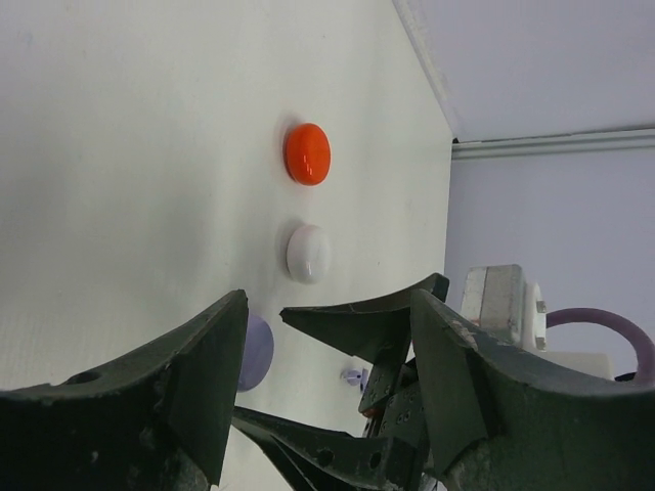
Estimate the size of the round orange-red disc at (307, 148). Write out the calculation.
True size ≈ 4.6 cm
Edge pixels: (307, 124), (307, 184)
Apparent size = 184 - 124 = 60 px
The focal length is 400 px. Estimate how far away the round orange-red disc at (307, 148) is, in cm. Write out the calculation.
Depth = focal length × true size / apparent size = 400 × 4.6 / 60 = 30.7 cm
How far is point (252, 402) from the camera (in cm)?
28.4
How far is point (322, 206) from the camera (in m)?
0.366
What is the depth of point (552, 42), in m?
0.555
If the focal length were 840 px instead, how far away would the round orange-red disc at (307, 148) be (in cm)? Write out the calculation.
Depth = focal length × true size / apparent size = 840 × 4.6 / 60 = 64.4 cm
